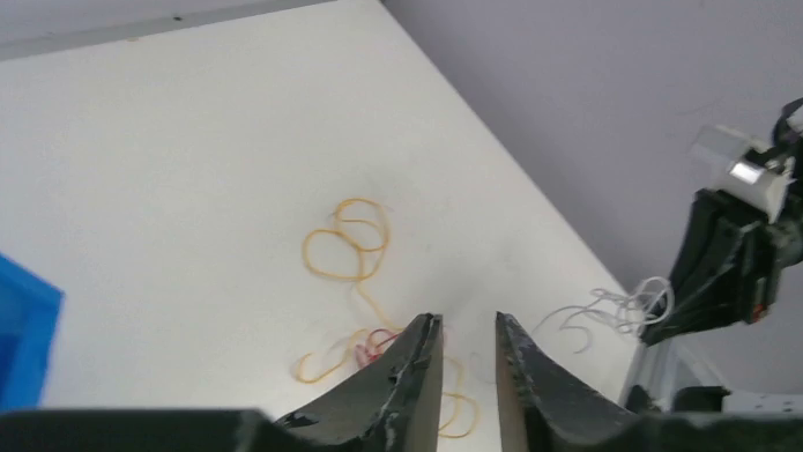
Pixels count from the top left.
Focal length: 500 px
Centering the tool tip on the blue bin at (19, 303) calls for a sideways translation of 27.3 centimeters to the left.
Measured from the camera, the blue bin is 29.8 centimeters away.
